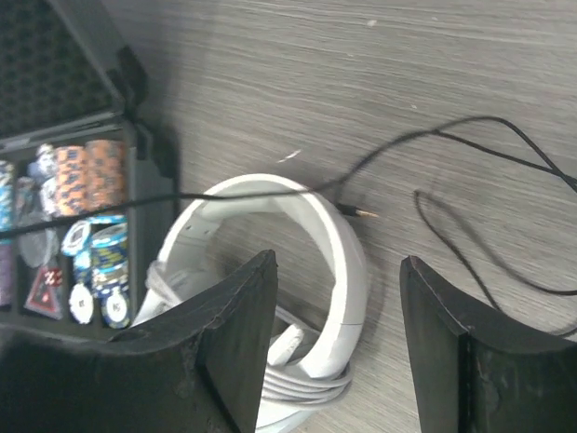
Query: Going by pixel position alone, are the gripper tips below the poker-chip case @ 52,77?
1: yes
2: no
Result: 1
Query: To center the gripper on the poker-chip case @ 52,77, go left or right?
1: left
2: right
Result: 1
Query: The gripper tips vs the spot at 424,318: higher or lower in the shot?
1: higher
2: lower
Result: 1
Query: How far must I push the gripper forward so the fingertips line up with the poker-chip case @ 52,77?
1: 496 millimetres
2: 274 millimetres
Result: 2
